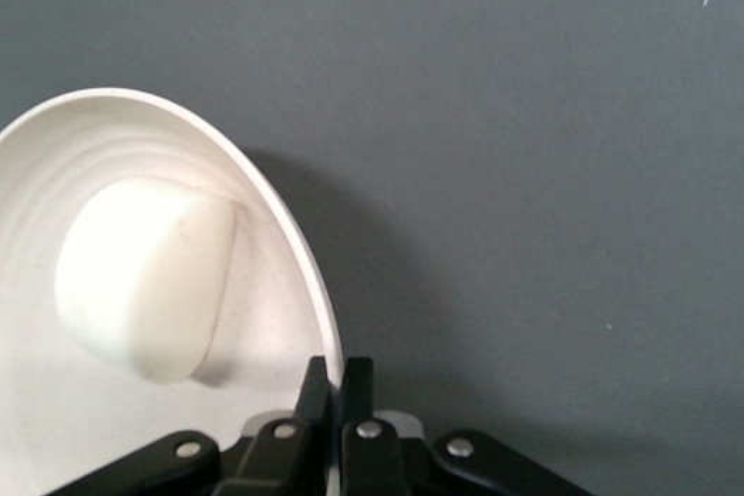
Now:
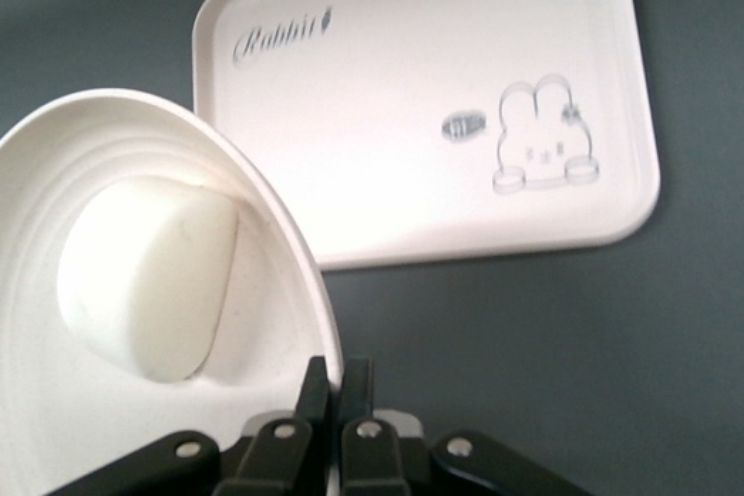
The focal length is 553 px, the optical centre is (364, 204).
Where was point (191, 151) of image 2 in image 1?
moved
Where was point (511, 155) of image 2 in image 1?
out of view
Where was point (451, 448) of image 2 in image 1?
on the gripper
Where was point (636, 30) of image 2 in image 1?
out of view
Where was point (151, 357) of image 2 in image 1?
moved
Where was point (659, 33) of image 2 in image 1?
out of view
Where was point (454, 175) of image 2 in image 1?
out of view
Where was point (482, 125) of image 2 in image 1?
out of view
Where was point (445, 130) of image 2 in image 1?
out of view
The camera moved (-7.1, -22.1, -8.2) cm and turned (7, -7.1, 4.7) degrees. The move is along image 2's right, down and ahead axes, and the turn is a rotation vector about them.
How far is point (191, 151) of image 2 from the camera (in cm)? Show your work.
Match in image 1: it moved, so can't triangulate
Depth by eye ~ 18.8 cm
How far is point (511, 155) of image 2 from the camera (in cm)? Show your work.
Match in image 1: out of view, so can't triangulate
Depth by eye ~ 32.1 cm
